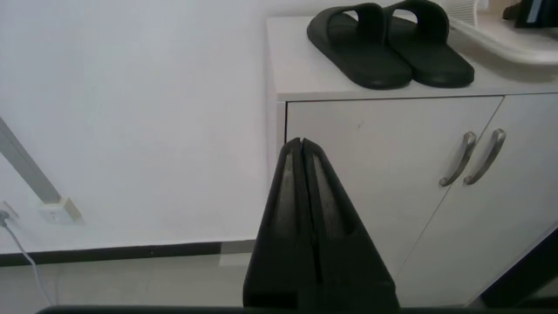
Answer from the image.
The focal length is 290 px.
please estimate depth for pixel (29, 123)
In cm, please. 65.1 cm
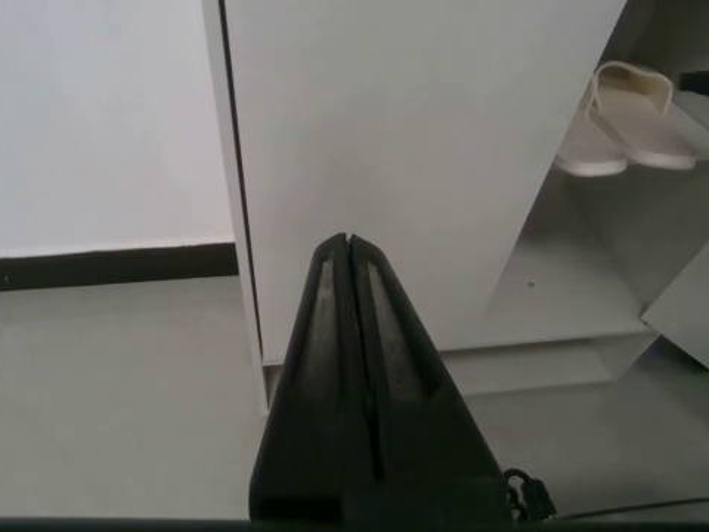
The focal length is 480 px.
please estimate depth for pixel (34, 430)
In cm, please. 63.3 cm
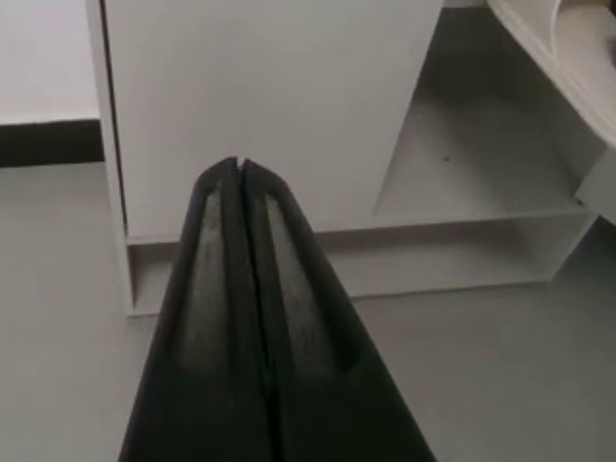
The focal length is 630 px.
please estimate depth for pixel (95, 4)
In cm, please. 42.2 cm
